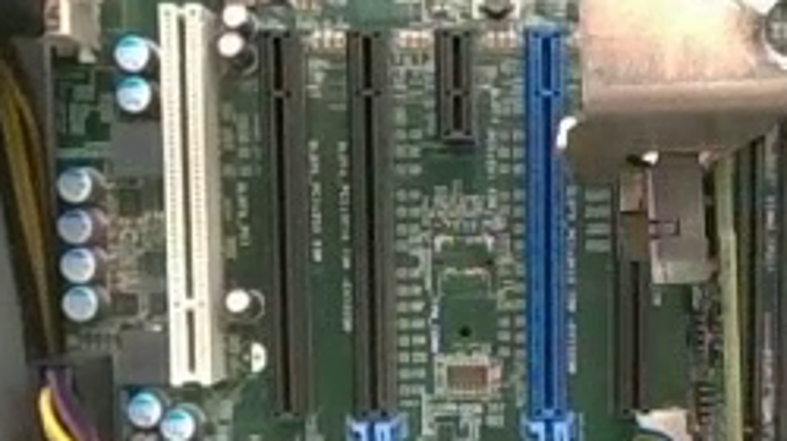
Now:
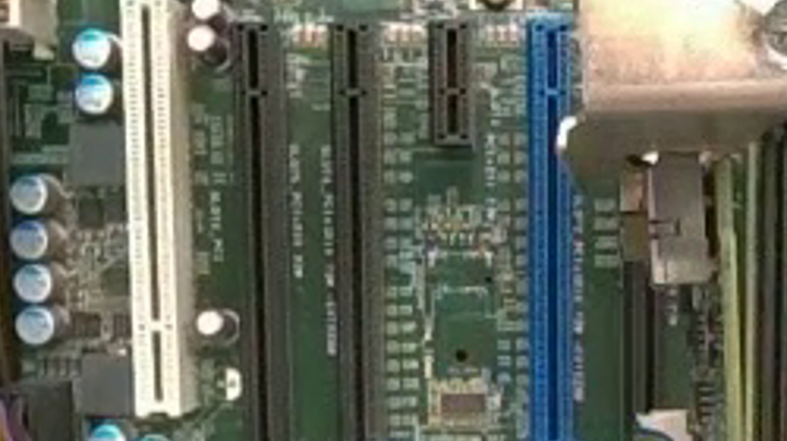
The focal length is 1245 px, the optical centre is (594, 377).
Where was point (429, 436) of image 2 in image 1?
[436, 404]
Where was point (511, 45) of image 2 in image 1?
[510, 50]
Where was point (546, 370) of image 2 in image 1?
[542, 344]
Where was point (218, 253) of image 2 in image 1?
[245, 239]
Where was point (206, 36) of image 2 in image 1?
[235, 42]
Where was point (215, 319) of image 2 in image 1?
[243, 298]
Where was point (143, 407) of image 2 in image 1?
[177, 377]
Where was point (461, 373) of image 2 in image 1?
[464, 347]
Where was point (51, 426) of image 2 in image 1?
[94, 395]
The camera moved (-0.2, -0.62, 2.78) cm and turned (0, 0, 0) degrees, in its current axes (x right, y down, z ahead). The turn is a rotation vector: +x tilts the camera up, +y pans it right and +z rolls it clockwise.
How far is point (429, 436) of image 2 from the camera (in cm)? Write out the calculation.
In image 1: (436, 404)
Lens distortion: small
Corrected for the turn = (436, 404) rotated by (0, 0, 0) degrees = (436, 404)
Parallax in y = 404 - 436 = -32 px
Pixels from centre = 404 - 377 = 27 px
Depth = (focal length * move down - pixels from centre * move ahead) / parallax = (1245 * (-0.62) - 27 * 2.78) / (-32) = (-771.9 - 75.06) / (-32) = -846.96 / (-32) = 26.5 cm
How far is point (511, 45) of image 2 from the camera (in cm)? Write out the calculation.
In image 1: (510, 50)
Lens distortion: small
Corrected for the turn = (510, 50) rotated by (0, 0, 0) degrees = (510, 50)
Parallax in y = 50 - 45 = 5 px, too small to triangulate
Depth ≈ 26.3 cm
